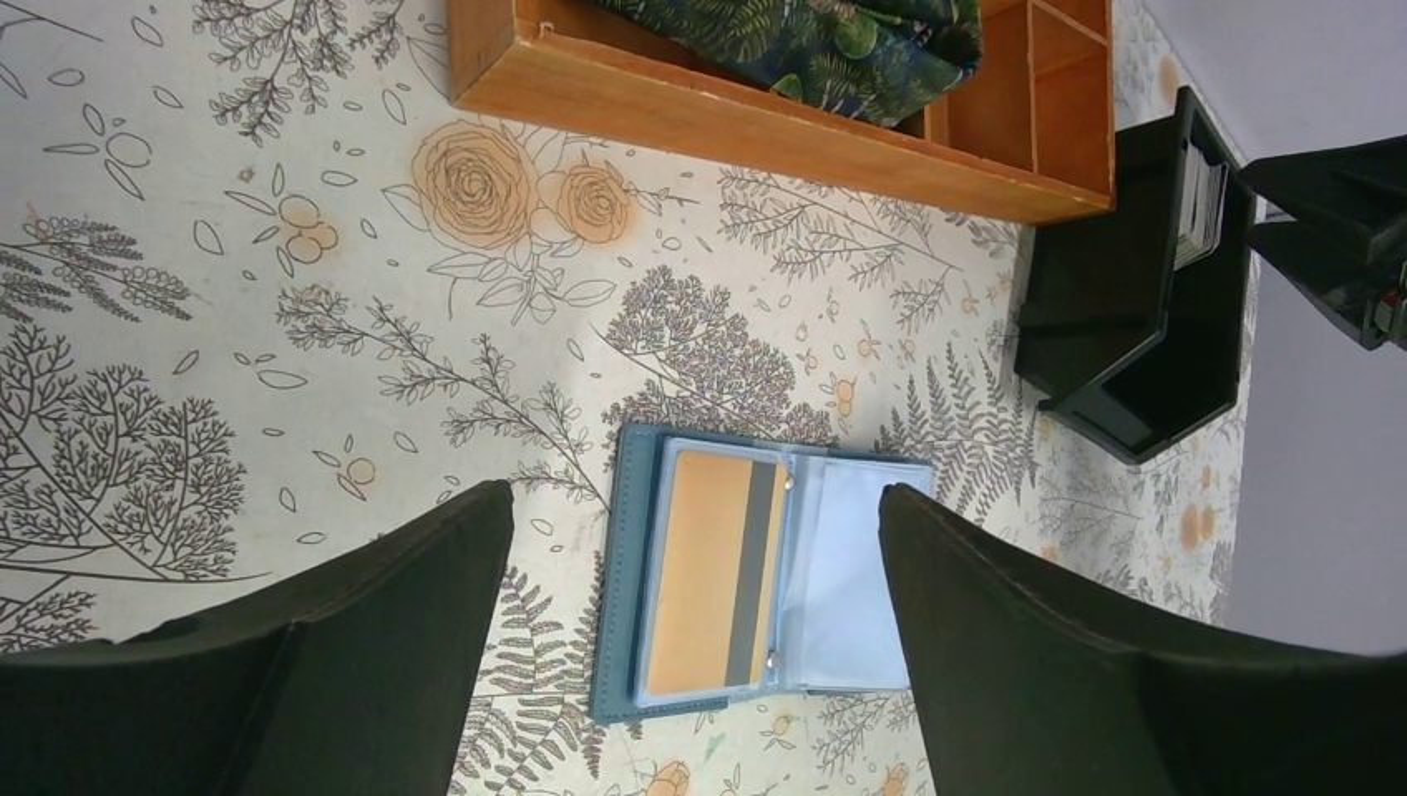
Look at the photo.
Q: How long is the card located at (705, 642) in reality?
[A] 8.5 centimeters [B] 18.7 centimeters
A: A
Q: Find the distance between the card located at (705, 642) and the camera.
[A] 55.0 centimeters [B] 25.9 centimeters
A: B
